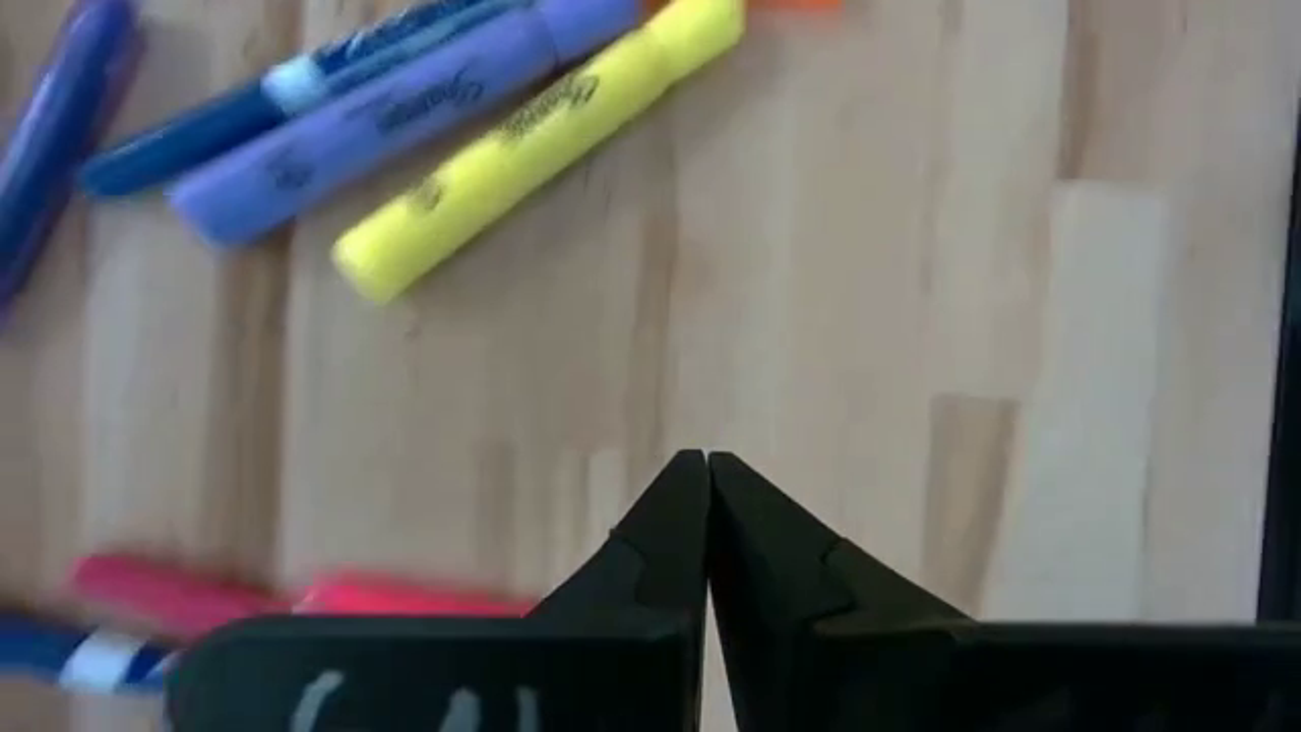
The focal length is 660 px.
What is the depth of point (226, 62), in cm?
16.0
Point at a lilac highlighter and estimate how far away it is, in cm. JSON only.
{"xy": [259, 184], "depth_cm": 14.8}
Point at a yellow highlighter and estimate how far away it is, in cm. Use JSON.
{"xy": [431, 220], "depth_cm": 15.6}
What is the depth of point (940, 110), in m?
0.20
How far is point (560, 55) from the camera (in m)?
0.16
